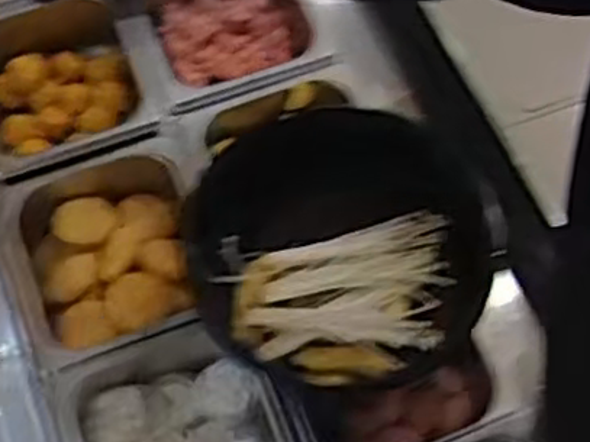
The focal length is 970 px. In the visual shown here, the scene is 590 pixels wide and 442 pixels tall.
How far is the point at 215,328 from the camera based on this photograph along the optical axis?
70.5cm

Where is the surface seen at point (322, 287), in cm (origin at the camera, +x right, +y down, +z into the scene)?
(2.0, 4.9, 71.3)

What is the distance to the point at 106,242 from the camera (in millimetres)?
803

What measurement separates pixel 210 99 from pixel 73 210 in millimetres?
150

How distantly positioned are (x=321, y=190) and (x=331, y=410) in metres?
0.168

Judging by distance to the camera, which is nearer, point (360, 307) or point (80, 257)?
point (360, 307)

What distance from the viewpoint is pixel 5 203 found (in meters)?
0.807

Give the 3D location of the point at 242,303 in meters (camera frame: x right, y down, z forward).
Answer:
(-0.038, 0.060, 0.709)

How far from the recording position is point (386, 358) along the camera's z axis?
2.294 ft

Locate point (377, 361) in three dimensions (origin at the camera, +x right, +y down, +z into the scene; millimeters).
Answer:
(60, 101, 699)

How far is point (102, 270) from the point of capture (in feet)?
2.582

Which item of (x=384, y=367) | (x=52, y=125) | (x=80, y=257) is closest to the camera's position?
(x=384, y=367)

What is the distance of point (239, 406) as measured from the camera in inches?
29.55

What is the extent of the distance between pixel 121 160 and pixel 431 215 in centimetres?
26.5

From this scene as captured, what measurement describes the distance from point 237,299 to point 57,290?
172mm

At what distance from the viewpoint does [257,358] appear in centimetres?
69.0

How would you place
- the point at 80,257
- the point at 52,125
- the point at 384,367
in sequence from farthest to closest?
1. the point at 52,125
2. the point at 80,257
3. the point at 384,367

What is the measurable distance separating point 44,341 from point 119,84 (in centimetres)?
26.9

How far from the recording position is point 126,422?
73.2 centimetres

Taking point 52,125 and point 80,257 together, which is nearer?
point 80,257

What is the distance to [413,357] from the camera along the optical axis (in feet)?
2.307

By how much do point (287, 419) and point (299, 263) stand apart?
11.8 centimetres

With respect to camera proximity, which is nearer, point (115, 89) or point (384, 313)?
point (384, 313)
